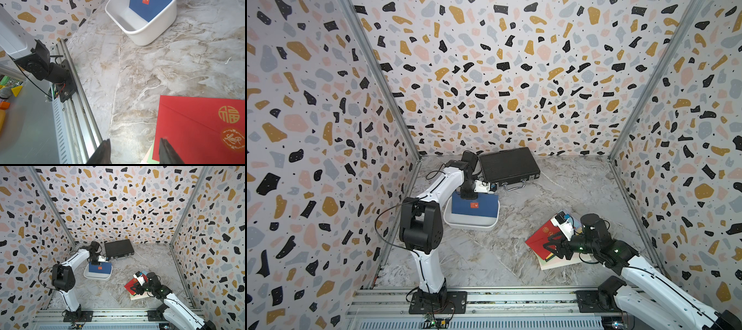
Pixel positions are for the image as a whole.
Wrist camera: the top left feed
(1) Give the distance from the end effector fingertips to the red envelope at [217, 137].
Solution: 14.8 centimeters
